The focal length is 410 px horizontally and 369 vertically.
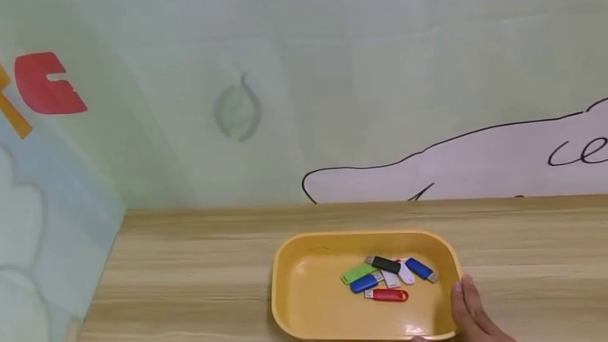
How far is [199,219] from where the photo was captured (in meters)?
0.692

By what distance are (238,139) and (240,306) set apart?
269 millimetres

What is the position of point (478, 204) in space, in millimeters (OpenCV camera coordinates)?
(279, 60, 677)

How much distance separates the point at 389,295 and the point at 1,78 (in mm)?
573

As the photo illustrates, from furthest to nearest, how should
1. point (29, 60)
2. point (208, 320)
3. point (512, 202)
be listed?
point (512, 202) → point (208, 320) → point (29, 60)

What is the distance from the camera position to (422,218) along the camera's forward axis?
0.657m

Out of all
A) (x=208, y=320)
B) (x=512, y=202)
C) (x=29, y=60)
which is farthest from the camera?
(x=512, y=202)

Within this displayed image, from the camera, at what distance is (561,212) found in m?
0.650

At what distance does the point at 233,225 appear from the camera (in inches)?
26.84

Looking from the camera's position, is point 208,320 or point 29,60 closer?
point 29,60

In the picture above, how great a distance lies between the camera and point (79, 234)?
58.1 cm

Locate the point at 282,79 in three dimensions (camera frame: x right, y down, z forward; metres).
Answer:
(-0.026, -0.122, 0.500)

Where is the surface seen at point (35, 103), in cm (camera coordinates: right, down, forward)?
(-33.9, -9.5, 49.9)

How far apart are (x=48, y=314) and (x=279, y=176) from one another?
379 millimetres

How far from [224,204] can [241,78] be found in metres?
0.283

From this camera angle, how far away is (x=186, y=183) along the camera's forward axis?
654 mm

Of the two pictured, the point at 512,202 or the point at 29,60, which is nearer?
the point at 29,60

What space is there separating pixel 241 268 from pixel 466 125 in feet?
1.293

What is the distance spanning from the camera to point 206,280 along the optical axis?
2.021ft

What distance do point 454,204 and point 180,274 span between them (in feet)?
1.495

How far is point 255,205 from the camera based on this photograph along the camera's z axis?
2.292 ft

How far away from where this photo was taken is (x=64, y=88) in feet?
1.639
